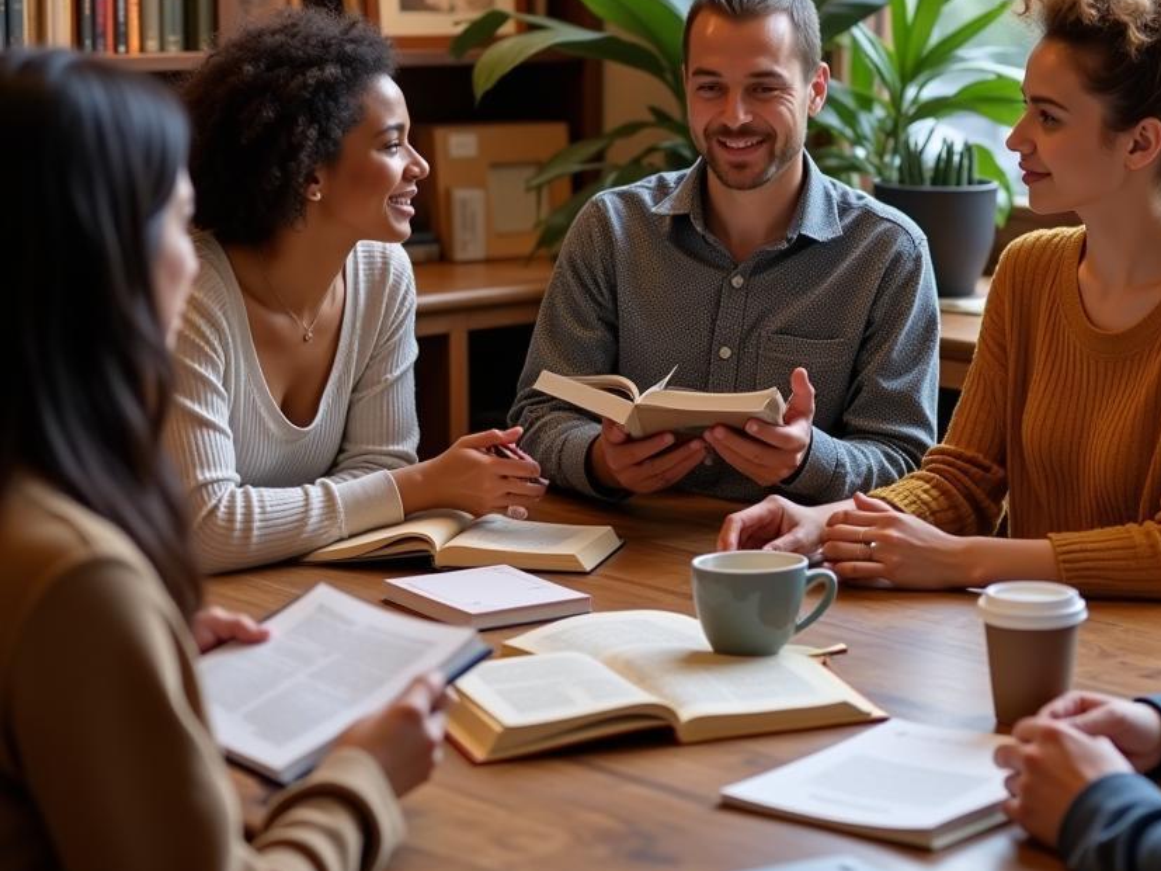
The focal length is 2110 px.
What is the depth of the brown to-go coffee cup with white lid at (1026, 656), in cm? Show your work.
Opposite edges: (1007, 582), (1007, 732)
Real span ≈ 11.7 cm
Span in the image = 732 − 582 = 150 px
Depth = focal length × real span ÷ span in the image = 2110 × 11.7 ÷ 150 = 164.6 cm
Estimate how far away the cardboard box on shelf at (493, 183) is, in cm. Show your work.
Opposite edges: (425, 195), (567, 195)
Real span ≈ 29.1 cm
Span in the image = 567 − 425 = 142 px
Depth = focal length × real span ÷ span in the image = 2110 × 29.1 ÷ 142 = 432.4 cm
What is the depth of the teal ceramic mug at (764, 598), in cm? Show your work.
Opposite edges: (692, 589), (837, 589)
Real span ≈ 12.3 cm
Span in the image = 837 − 692 = 145 px
Depth = focal length × real span ÷ span in the image = 2110 × 12.3 ÷ 145 = 179.0 cm
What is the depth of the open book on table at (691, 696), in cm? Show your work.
Opposite edges: (450, 740), (872, 701)
Real span ≈ 33.8 cm
Span in the image = √((872 − 450)² + (740 − 701)²) = 424 px
Depth = focal length × real span ÷ span in the image = 2110 × 33.8 ÷ 424 = 168.2 cm
